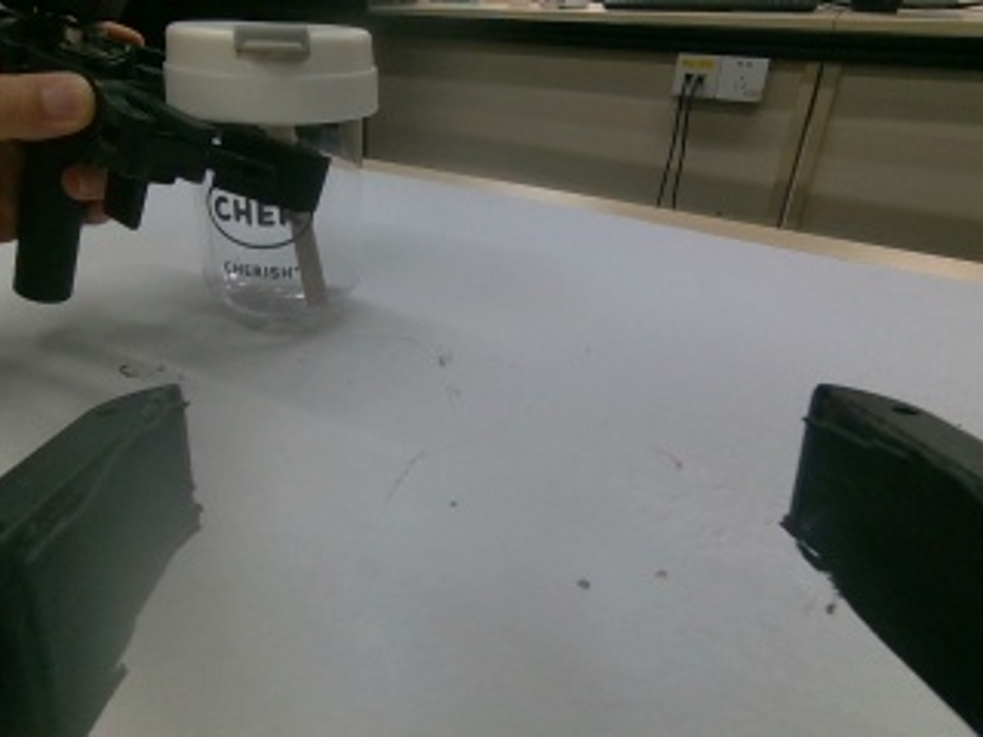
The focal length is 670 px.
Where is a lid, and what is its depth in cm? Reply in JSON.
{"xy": [253, 72], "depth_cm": 23.9}
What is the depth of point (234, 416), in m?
0.249
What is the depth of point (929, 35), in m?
1.145
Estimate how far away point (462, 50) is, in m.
1.528
